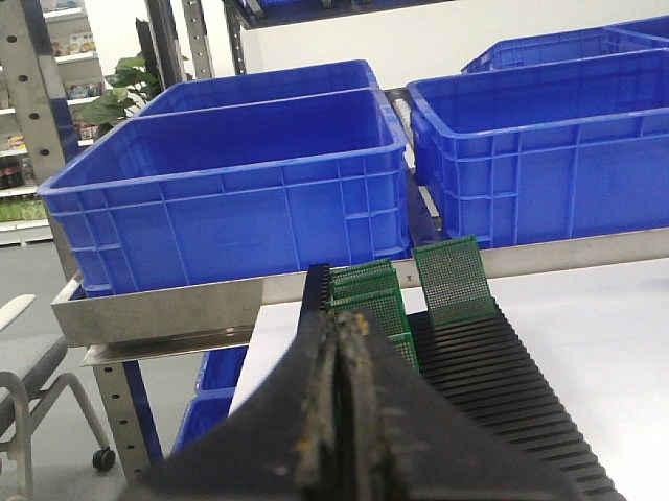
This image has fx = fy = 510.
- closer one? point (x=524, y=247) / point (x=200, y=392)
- Point (x=524, y=247).
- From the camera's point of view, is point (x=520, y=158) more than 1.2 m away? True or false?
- False.
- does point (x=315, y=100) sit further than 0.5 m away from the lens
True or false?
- True.
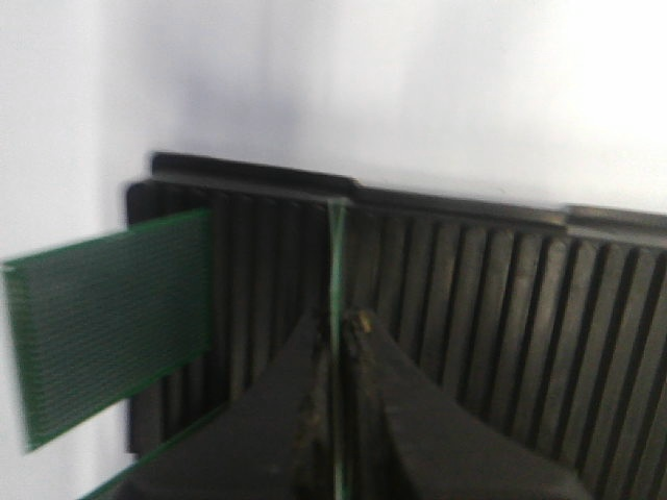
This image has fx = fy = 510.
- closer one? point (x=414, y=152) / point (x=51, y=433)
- Point (x=51, y=433).
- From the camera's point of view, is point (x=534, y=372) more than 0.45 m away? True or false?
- False.
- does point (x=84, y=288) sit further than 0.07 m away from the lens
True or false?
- True.
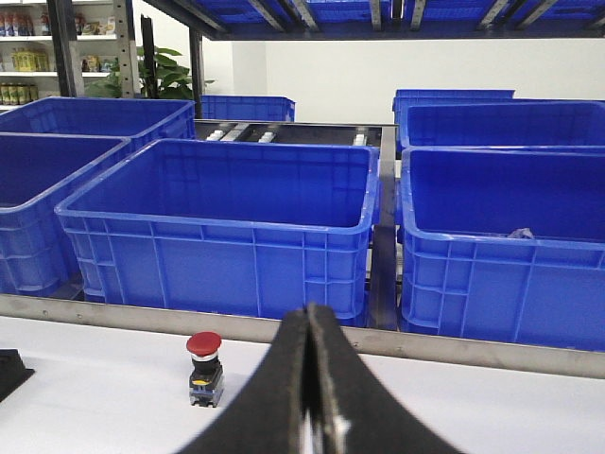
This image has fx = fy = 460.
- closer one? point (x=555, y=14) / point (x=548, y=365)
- Point (x=548, y=365).
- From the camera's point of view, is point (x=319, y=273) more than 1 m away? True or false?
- False.
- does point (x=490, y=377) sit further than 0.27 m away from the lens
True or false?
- True.
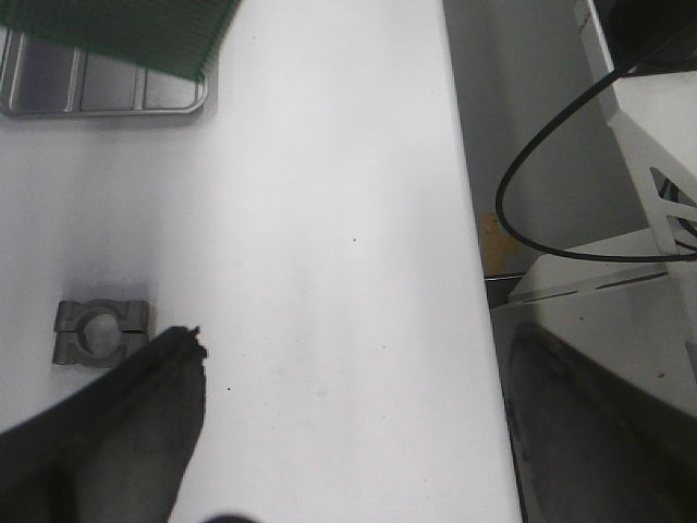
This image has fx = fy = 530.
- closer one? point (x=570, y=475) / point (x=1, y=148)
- Point (x=570, y=475).
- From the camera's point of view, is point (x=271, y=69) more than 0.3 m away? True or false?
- True.
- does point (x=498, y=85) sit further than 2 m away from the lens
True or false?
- False.
